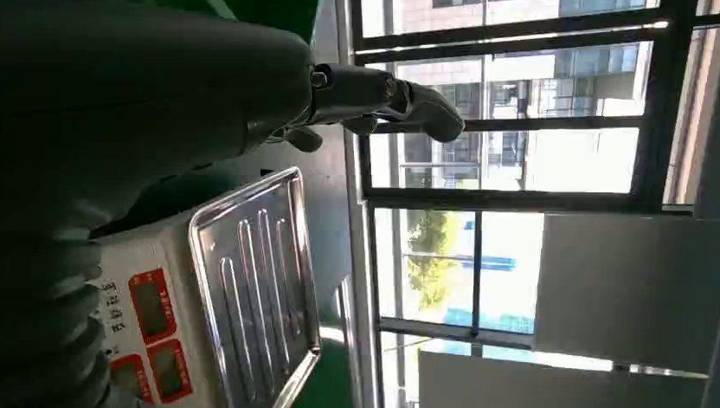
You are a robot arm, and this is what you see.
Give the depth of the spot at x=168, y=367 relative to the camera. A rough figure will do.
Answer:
35 cm
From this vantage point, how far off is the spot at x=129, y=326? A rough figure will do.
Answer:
32 cm
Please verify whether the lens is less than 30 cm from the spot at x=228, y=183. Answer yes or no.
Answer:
no
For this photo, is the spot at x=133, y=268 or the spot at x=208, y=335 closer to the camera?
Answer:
the spot at x=133, y=268
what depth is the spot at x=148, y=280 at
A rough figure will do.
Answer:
33 cm
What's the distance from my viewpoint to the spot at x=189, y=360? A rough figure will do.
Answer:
36 cm
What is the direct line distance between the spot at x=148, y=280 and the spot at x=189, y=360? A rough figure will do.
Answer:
9 cm
